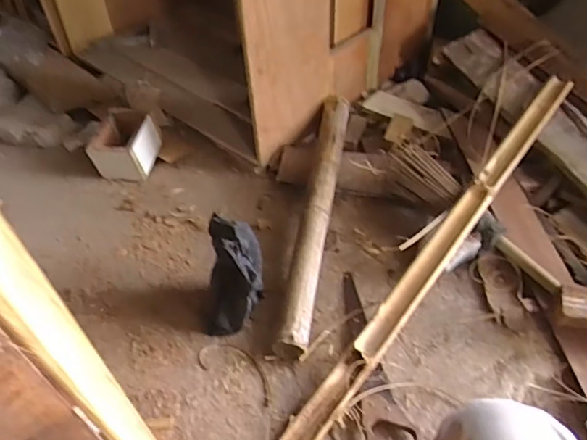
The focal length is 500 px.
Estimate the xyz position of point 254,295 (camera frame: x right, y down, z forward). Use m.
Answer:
(-0.075, 0.145, 0.947)

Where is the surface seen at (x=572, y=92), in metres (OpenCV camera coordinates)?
(0.618, -0.279, 1.155)

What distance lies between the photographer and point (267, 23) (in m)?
1.089

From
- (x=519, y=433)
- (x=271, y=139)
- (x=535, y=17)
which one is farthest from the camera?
(x=535, y=17)

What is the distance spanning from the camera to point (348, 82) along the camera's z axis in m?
1.390

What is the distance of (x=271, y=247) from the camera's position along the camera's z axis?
44.09 inches

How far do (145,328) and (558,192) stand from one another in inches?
36.43

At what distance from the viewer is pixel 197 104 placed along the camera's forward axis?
1.514 m

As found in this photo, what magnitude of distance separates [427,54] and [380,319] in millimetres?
972

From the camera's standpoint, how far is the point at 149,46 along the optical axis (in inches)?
65.91

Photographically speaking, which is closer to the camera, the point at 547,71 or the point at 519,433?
the point at 519,433

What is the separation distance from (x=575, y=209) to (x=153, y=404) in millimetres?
935

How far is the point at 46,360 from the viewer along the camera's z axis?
10.58 inches

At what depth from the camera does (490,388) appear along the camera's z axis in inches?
33.79

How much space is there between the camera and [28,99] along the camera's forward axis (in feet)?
4.986

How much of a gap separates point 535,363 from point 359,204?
51.5cm

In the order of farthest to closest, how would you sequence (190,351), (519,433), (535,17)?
1. (535,17)
2. (190,351)
3. (519,433)

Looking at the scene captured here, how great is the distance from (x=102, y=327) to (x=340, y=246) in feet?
1.713

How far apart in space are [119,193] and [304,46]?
0.581 metres

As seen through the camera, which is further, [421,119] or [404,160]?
[421,119]

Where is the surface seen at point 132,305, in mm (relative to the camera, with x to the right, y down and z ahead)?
(-336, 179, 1032)

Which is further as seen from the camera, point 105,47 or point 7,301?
point 105,47

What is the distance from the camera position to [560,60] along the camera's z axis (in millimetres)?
1196
